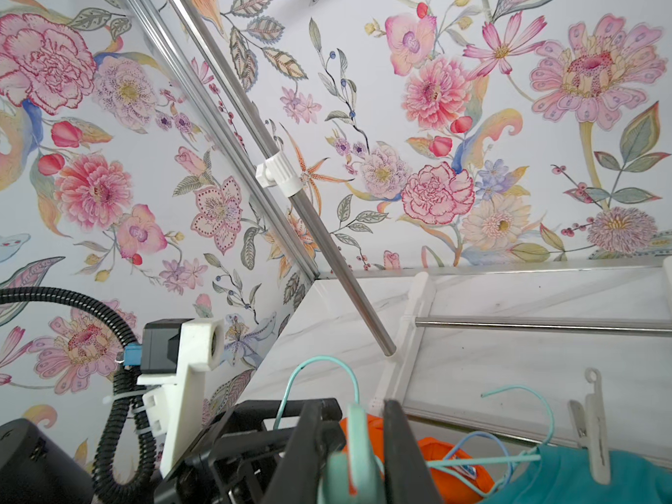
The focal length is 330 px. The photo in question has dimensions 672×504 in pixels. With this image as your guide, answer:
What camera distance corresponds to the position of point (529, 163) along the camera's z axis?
54.0 cm

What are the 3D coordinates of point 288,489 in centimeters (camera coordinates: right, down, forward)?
(-0.9, 4.4, 6.9)

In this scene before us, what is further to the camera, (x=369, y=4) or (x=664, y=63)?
(x=369, y=4)

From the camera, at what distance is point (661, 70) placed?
39.5 centimetres

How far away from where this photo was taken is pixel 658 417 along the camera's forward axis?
14.43 inches

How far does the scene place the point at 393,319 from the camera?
27.17 inches

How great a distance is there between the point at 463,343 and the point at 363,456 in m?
0.54

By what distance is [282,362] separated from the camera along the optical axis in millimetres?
778

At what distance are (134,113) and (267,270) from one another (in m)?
0.46

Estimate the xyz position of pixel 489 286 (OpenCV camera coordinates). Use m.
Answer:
(0.296, 0.061, 0.624)

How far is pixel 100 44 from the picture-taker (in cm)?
65.5

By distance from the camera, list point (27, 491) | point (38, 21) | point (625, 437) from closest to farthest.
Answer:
point (27, 491), point (625, 437), point (38, 21)

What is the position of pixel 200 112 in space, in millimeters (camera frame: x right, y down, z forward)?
(-327, -317, 798)

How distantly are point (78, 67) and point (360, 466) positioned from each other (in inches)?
32.41

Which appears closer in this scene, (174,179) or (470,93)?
(470,93)

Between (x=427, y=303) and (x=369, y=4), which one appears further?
(x=427, y=303)

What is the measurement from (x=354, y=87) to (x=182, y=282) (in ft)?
1.76

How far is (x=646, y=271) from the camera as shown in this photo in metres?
0.49

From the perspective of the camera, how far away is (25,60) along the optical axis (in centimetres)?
57.2

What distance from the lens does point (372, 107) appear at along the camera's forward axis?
1.998 feet

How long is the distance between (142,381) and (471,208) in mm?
597

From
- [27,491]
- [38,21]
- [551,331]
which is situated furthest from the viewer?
[38,21]

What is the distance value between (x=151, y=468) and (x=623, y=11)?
64.7 centimetres
